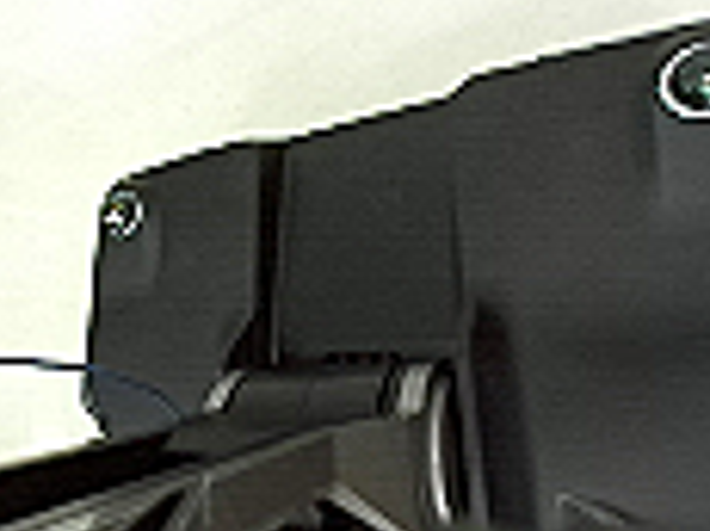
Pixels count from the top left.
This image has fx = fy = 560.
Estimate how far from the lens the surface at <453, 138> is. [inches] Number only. 18.2
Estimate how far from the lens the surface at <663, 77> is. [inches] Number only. 16.2
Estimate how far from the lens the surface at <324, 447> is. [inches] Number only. 10.8
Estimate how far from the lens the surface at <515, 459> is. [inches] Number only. 15.4
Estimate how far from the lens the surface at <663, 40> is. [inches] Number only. 16.4
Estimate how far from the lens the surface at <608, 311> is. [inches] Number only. 15.8
